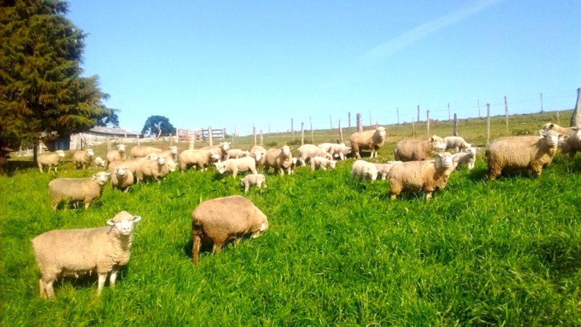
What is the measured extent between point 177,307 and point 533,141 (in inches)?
351

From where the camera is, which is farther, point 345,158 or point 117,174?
point 345,158

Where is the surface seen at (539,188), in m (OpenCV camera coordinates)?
(5.36, 0.53, 7.44)

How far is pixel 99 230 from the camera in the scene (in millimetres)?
5629

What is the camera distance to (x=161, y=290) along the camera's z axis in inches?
195

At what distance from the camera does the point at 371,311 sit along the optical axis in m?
4.21

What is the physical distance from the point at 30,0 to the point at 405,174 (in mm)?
13478

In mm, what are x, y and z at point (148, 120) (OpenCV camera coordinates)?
(-9754, -2940, 23766)

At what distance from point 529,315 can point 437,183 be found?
4.54 metres

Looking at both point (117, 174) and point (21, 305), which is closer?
point (21, 305)

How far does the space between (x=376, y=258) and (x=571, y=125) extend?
11.7m

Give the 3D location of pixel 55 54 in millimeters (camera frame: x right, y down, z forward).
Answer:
(-6850, -3165, 10086)

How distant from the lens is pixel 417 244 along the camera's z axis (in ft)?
18.2

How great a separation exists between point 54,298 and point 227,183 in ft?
24.4

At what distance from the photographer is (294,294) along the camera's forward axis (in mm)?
4781

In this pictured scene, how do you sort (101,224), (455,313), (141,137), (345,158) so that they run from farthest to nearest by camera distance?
(141,137)
(345,158)
(101,224)
(455,313)

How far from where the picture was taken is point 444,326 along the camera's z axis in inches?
149

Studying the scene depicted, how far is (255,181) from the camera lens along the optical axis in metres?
11.3

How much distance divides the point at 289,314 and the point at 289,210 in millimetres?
3953

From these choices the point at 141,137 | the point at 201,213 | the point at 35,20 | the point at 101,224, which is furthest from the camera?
the point at 141,137

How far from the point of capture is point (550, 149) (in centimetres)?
833

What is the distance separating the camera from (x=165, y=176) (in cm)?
1403

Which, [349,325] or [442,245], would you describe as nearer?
[349,325]
